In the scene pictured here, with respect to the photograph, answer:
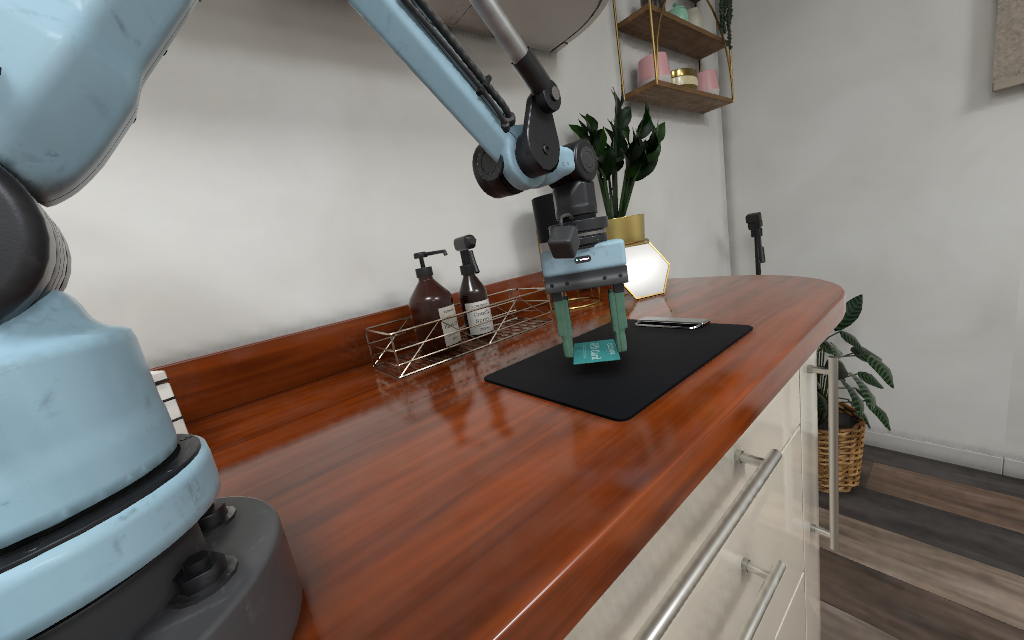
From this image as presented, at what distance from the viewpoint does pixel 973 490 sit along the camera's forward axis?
4.133 feet

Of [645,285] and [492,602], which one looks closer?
[492,602]

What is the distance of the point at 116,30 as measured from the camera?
0.156m

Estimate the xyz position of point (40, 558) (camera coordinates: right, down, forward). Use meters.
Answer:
(-0.153, 0.077, 0.120)

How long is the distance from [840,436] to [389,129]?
5.547 ft

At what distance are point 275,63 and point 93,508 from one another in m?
0.728

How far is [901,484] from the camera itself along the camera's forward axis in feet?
4.387

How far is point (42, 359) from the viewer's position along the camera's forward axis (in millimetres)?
130

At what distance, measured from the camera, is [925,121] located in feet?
4.051

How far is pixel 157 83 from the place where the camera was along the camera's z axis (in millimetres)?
528

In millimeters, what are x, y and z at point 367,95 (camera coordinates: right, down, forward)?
(-278, -431, 708)

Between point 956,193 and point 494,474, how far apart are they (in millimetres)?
1840

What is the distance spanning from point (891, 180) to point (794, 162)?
1.034 feet

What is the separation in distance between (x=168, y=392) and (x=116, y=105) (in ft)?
1.186

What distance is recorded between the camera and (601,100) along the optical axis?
1143 mm

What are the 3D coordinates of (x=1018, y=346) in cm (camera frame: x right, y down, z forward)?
(166.0, 8.7, 120.8)

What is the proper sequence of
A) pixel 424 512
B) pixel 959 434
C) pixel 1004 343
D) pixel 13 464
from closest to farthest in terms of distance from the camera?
pixel 13 464, pixel 424 512, pixel 1004 343, pixel 959 434

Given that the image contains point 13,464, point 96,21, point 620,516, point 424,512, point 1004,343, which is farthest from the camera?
point 1004,343

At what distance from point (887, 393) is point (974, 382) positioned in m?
0.232

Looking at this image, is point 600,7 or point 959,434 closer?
point 600,7

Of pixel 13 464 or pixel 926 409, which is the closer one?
pixel 13 464

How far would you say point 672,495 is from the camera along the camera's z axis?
0.265 metres

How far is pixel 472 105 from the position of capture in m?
0.294
